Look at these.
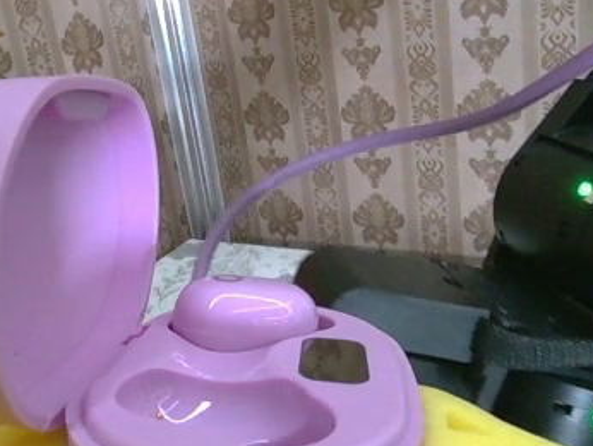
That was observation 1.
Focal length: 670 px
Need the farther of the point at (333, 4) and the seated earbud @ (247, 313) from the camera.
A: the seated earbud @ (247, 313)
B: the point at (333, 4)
B

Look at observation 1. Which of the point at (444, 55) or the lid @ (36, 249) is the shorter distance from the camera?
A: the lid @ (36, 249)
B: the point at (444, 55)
A

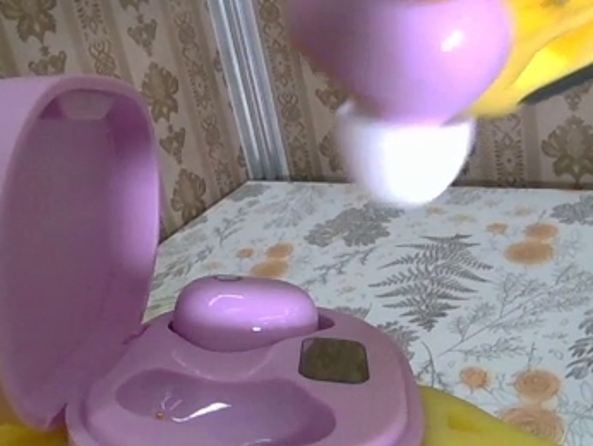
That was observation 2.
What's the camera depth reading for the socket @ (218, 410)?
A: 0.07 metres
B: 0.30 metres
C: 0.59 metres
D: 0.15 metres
A

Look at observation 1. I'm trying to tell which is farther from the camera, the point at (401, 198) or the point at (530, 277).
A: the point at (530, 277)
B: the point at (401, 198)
B

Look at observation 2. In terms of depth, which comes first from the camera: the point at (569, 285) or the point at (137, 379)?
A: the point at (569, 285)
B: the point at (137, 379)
B

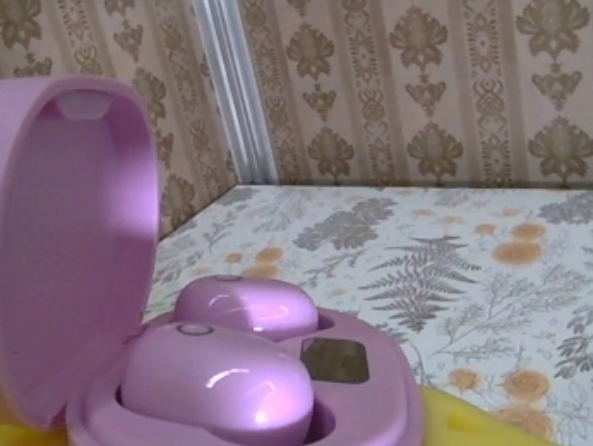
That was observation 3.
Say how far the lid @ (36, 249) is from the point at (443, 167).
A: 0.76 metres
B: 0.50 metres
A

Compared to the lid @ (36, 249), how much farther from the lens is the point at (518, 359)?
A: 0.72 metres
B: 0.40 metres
B

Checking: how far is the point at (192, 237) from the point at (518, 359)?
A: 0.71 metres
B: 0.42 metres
B

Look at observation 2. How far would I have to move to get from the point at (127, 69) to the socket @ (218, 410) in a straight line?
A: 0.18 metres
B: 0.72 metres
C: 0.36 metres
B

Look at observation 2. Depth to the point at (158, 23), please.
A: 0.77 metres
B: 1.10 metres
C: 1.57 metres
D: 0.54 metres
A

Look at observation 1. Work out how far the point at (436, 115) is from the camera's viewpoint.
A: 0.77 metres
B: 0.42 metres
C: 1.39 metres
A

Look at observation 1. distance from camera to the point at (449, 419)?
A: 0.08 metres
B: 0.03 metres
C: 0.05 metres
A

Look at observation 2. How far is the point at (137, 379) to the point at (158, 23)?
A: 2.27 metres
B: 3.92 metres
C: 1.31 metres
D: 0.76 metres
D

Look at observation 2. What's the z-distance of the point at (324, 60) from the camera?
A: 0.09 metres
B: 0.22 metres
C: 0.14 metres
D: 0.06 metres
D

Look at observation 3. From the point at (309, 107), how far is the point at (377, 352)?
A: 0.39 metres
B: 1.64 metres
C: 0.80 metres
C

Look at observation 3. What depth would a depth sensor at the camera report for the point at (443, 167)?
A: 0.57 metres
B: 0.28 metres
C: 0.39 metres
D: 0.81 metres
D

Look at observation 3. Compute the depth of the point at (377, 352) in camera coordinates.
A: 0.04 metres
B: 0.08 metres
B

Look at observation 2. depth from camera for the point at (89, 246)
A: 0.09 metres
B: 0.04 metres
A

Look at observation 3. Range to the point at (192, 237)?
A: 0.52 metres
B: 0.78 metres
B

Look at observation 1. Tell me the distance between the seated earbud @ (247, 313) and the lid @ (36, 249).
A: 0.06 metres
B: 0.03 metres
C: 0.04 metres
B

